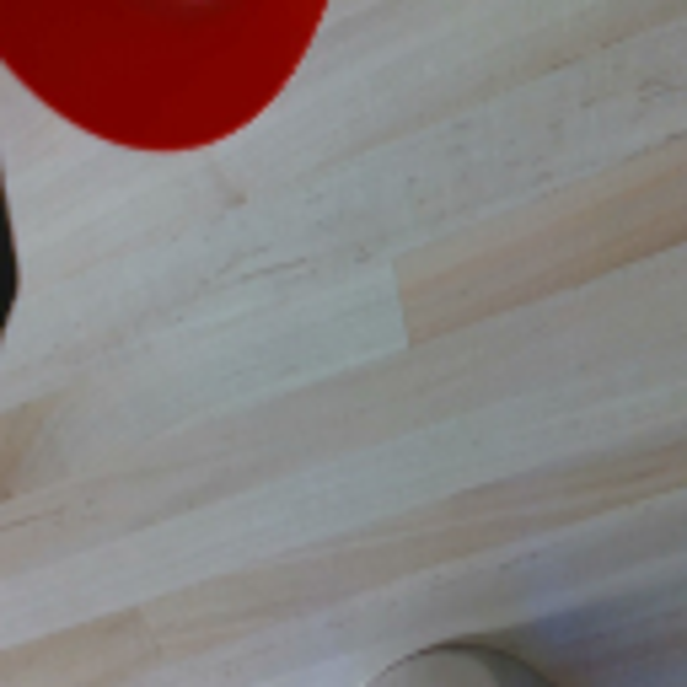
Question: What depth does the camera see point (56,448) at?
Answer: 309 millimetres

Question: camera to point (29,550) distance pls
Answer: 335 millimetres

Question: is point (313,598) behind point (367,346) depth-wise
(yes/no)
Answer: Yes

